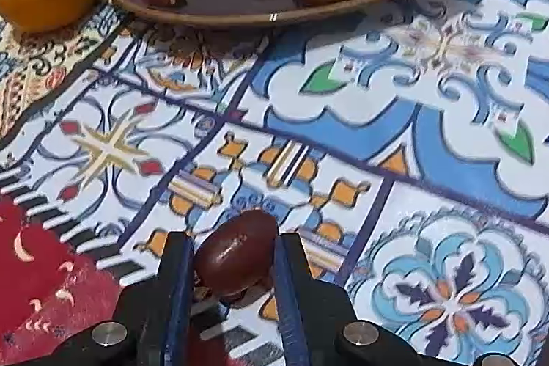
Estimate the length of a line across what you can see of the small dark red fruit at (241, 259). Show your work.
Physical size ≈ 2.0 cm
Edges: (220, 225), (258, 286)
Size in pixels = √((258 - 220)² + (286 - 225)²) = 72 px
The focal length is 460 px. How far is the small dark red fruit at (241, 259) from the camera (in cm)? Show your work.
Distance = focal length · physical size / size in pixels = 460 · 2.0 / 72 = 12.8 cm
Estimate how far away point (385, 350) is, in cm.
7.1
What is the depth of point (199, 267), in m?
0.121
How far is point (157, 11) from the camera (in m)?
0.187
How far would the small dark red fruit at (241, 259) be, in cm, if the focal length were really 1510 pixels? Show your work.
Distance = focal length · physical size / size in pixels = 1510 · 2.0 / 72 = 41.9 cm
